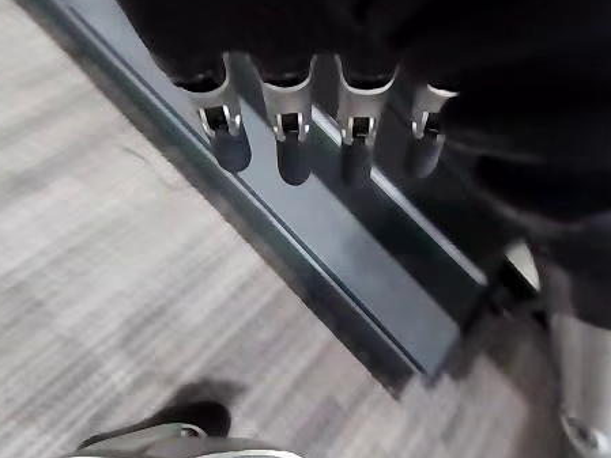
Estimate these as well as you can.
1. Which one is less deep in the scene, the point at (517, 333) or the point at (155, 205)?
the point at (155, 205)
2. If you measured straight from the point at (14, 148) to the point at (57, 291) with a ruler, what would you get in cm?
22.4 centimetres
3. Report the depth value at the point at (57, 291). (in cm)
59.3 centimetres
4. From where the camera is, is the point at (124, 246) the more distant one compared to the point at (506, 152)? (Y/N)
Y
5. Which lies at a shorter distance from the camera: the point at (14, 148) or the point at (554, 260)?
the point at (554, 260)
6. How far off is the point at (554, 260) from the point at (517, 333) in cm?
85.5 centimetres
